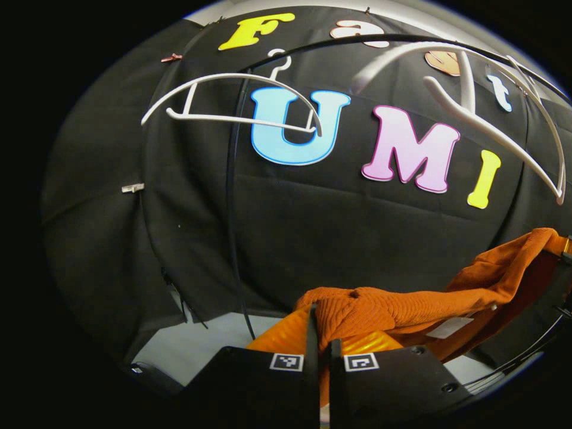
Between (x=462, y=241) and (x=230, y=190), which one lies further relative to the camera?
(x=462, y=241)

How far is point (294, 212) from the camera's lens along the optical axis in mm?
717

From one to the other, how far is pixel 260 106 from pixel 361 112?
340 mm

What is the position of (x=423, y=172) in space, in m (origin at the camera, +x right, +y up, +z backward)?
(0.511, 0.189, -0.566)

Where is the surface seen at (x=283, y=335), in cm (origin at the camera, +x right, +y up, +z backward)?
(-0.6, -8.5, -9.7)

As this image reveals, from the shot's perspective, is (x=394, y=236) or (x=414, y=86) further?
(x=394, y=236)

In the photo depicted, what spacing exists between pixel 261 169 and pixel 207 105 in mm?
373

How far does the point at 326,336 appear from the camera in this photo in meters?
0.090

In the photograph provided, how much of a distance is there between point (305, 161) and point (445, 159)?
1.782ft

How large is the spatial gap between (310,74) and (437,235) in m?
0.882

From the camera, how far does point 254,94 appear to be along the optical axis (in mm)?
537

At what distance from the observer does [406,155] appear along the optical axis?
0.552m

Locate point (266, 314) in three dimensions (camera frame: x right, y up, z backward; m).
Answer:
(-0.157, -0.717, -1.058)

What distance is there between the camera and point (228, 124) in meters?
0.589

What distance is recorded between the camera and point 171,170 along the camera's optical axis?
26.63 inches

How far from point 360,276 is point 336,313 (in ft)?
2.564

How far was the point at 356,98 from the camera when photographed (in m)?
0.495

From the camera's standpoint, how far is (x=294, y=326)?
0.351ft

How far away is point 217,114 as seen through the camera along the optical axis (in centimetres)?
57.8

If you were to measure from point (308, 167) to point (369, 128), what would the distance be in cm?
26.2

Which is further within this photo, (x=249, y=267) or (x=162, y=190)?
(x=249, y=267)
